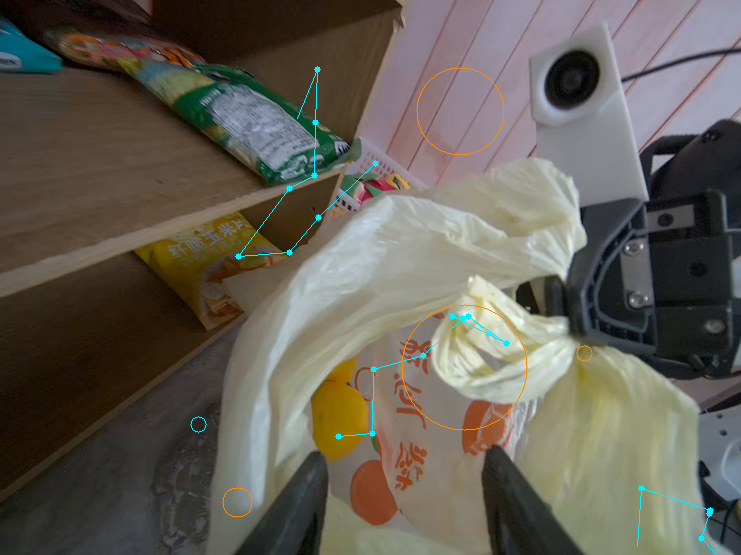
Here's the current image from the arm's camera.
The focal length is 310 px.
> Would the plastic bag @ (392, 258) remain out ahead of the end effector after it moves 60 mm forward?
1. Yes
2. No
2
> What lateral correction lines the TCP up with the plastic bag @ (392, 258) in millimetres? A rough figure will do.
left: 3 mm
